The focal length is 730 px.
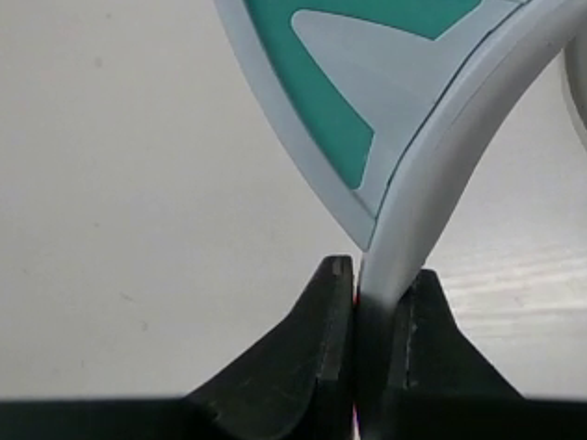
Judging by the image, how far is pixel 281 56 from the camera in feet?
0.39

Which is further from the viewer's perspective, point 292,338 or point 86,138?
point 86,138

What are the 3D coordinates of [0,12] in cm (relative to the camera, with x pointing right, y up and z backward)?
(-22.1, 16.0, -59.4)

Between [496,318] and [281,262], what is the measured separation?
13.4 centimetres

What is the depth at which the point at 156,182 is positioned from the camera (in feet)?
1.62

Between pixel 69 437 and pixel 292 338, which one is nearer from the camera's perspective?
pixel 69 437

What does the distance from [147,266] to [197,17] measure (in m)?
0.17

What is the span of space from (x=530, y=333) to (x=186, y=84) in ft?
0.90

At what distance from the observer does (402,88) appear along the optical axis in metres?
0.12

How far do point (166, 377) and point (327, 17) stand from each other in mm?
391

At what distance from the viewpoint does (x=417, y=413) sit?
0.113ft

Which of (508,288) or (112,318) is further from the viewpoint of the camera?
(112,318)

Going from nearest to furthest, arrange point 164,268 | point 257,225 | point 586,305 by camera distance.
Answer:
point 586,305, point 257,225, point 164,268

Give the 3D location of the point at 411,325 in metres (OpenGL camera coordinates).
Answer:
(0.017, -0.015, -0.103)

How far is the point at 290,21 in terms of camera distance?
116 mm

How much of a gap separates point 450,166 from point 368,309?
0.03 metres

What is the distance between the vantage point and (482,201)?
14.85 inches

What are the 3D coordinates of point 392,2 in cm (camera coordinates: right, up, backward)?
(1.6, 3.4, -11.2)

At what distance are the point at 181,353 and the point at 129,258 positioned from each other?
7.5cm

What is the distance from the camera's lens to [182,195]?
48.2 centimetres

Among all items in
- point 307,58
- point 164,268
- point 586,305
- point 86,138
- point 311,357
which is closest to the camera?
point 311,357

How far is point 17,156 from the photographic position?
1.855 ft

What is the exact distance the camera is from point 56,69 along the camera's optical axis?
55.5 centimetres
